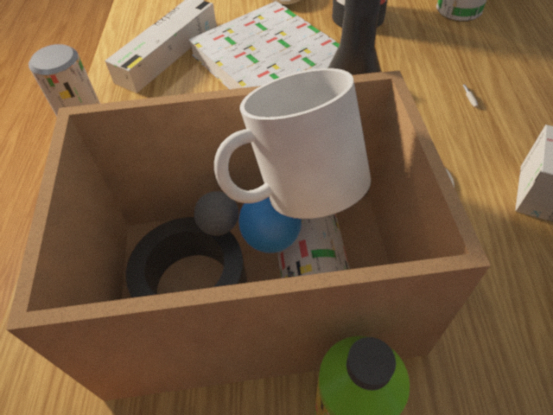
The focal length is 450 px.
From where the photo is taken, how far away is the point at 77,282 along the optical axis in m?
0.360

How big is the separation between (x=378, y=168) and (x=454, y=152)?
0.154 m

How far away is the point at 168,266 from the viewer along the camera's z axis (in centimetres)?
48.3

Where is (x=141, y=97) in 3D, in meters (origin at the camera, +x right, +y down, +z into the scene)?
(-0.196, -0.160, 0.658)

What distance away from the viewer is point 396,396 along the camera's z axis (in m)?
0.301

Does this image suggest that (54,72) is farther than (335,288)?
Yes

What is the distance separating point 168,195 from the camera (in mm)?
487

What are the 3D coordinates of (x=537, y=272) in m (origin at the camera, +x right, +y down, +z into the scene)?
(0.269, 0.067, 0.468)

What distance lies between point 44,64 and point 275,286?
0.383 meters

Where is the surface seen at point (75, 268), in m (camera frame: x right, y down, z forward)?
(-0.159, 0.048, 0.360)

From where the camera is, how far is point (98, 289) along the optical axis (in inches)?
15.84

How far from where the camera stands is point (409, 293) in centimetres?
30.4

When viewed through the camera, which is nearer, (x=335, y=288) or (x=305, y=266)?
(x=335, y=288)

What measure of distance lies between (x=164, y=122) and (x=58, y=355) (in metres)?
0.207

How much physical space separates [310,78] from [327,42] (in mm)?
331

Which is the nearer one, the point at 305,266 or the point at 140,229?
the point at 305,266

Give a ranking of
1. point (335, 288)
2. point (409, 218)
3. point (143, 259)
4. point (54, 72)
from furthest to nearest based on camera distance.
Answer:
point (54, 72) > point (143, 259) > point (409, 218) > point (335, 288)

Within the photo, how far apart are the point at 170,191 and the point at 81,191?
0.106 metres

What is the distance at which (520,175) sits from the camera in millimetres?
542

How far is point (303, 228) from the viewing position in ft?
1.409

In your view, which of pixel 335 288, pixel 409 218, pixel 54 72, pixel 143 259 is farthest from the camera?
pixel 54 72

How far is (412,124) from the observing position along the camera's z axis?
0.363 meters

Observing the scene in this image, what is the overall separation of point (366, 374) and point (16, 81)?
2.232m
